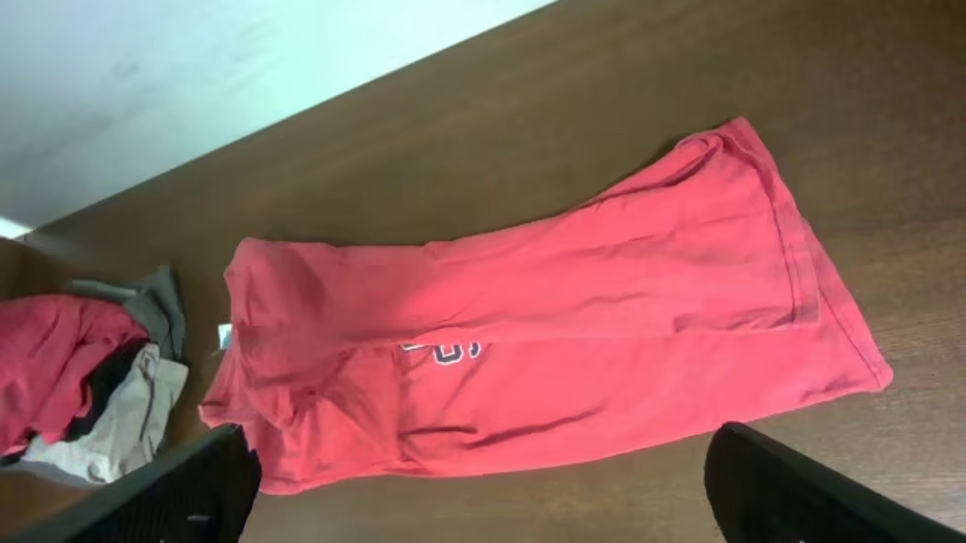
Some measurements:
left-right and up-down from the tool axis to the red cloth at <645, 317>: 151 mm to the right, 156 mm down
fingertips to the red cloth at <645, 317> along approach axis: 322 mm
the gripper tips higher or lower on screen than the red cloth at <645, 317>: lower
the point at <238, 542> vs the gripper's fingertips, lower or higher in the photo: lower
